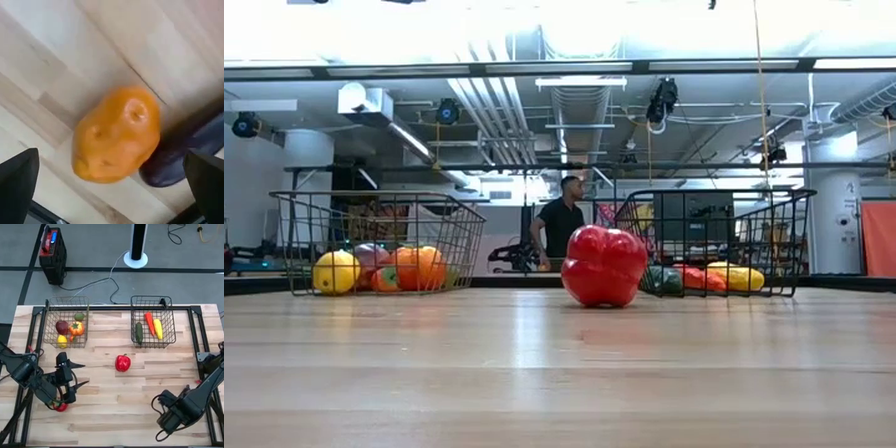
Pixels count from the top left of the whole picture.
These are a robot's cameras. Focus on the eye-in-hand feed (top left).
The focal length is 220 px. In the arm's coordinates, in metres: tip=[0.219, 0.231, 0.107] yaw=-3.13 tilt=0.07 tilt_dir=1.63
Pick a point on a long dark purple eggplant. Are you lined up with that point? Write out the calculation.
Long dark purple eggplant: at (213, 130)
Going straight down, the gripper lands at: (108, 106)
Offset right in the picture ≈ 0.097 m
Offset up in the picture ≈ -0.029 m
Picture right, in the arm's axes = (cos(yaw), sin(yaw)) = (cos(-3.13), sin(-3.13)) = (-1.000, -0.012)
Picture up, in the arm's axes = (-sin(yaw), cos(yaw)) = (0.012, -1.000)
Move = offset right * picture right + offset up * picture up = 0.097 * (-1.000, -0.012) + (-0.029) * (0.012, -1.000) = (-0.097, 0.028) m
New position = tip + move = (0.219, 0.231) + (-0.097, 0.028) = (0.122, 0.259) m
Length of the move = sqrt((-0.097)^2 + 0.028^2) = 0.101 m
Lined up (within 0.02 m)? 0.101 >= 0.02, so no
